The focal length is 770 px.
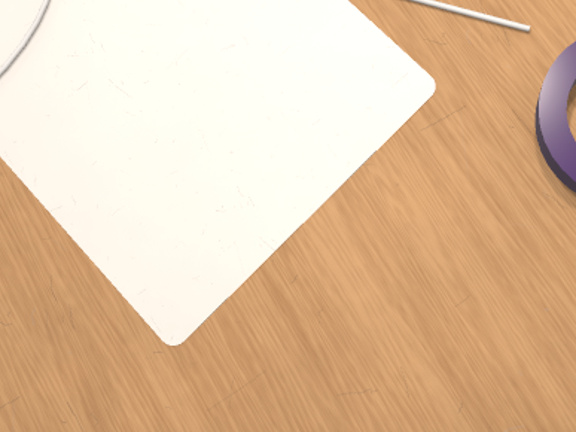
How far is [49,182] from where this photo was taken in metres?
0.527

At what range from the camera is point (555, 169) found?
44.6cm

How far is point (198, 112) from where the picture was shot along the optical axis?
1.682 feet

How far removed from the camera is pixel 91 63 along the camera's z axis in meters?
0.535

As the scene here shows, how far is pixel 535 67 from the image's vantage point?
0.469 m

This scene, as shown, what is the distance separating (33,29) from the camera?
21.41 inches

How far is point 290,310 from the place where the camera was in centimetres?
48.0
